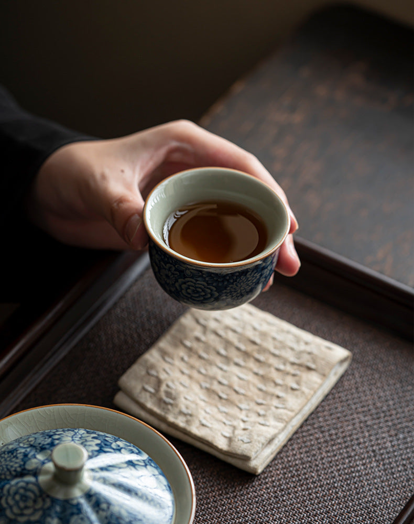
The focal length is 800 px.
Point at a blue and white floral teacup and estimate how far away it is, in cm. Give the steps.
Location: (208, 274)
Edges: (211, 308), (215, 167)
Size in the image = √((215 - 211)² + (308 - 167)²) = 141 px
Actual size ≈ 7.0 cm
Distance = focal length · actual size / size in the image = 800 · 7.0 / 141 = 39.7 cm
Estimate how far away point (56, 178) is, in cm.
48.8
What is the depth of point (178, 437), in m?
0.405
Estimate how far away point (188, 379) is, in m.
0.425
